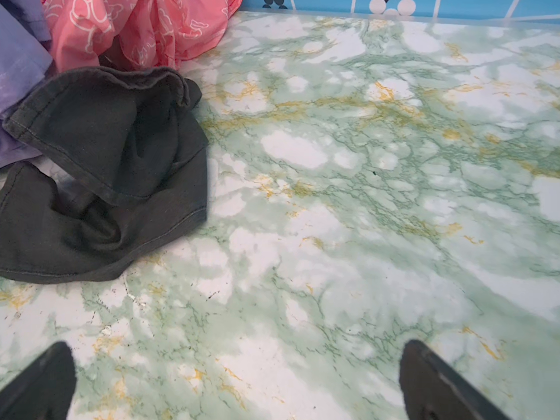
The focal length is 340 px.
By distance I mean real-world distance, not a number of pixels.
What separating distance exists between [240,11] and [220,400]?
597 mm

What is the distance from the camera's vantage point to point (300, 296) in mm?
314

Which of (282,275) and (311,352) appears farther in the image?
(282,275)

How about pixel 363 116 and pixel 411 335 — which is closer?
pixel 411 335

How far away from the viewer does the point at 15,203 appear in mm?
334

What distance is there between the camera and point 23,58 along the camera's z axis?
0.842 ft

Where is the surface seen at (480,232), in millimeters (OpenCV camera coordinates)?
(167, 15, 317)

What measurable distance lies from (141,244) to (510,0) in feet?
1.740

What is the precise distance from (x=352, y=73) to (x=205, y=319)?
331mm

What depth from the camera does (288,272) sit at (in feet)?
1.067

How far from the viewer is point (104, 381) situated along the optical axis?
11.96 inches

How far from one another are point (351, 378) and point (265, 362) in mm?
66

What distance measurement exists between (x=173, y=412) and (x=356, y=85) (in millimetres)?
380

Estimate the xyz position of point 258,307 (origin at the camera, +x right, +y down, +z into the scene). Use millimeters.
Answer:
(-21, 80, 314)

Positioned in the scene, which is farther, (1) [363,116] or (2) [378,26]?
(2) [378,26]

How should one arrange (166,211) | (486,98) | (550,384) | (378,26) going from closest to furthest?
(550,384) → (166,211) → (486,98) → (378,26)

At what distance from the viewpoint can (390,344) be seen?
28.7cm

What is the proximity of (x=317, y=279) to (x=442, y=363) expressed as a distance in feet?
0.753

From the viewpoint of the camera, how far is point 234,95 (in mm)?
457

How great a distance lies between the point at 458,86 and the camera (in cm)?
39.7

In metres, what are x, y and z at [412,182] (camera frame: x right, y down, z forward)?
(0.126, -0.028, 0.349)

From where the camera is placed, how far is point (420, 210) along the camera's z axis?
13.16 inches

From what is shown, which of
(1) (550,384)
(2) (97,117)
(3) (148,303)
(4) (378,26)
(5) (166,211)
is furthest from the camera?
(4) (378,26)
